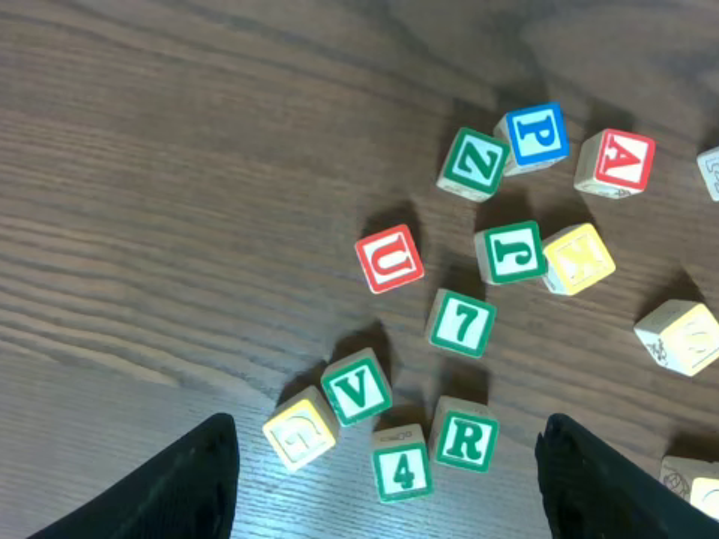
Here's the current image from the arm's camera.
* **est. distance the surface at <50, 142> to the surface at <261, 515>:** 0.259m
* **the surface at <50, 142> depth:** 0.302m
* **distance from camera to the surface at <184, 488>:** 0.076m
